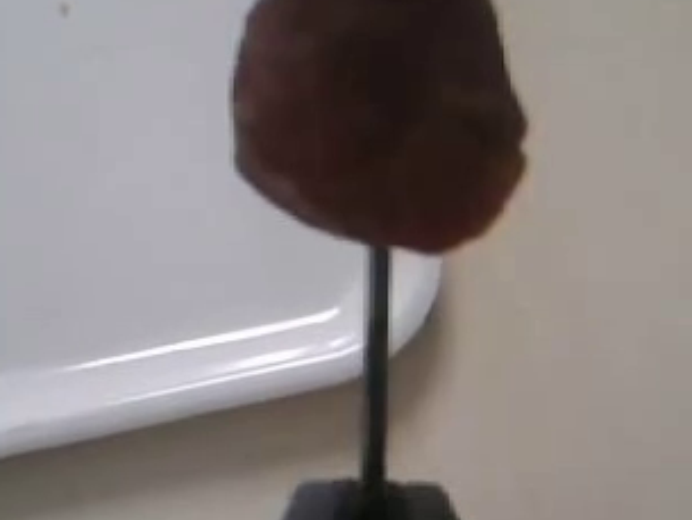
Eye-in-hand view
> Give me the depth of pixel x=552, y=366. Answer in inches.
around 9.9 inches
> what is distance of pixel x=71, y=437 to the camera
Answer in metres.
around 0.235 metres
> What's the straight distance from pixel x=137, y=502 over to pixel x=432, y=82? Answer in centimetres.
around 16.1 centimetres
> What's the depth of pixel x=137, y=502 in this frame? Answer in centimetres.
around 23.9 centimetres
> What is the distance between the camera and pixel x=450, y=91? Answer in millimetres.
around 103 millimetres
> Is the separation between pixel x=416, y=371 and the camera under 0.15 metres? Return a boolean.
false
